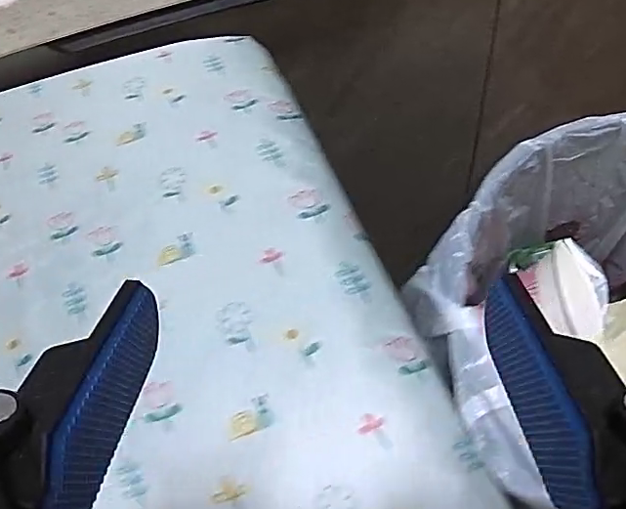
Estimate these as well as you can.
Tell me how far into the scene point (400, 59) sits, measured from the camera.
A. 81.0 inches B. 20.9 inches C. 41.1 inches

B

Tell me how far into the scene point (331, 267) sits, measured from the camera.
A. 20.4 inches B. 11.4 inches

B

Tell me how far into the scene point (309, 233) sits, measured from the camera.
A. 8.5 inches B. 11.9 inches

B

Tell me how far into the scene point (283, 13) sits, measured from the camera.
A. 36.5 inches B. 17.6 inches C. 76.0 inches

B

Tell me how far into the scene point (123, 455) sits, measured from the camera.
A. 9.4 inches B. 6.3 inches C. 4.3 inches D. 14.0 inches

A

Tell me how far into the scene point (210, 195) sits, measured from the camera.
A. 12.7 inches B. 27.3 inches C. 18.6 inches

A

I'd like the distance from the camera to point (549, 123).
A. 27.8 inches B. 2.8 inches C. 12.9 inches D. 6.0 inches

A

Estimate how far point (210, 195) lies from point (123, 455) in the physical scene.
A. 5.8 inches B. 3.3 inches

A

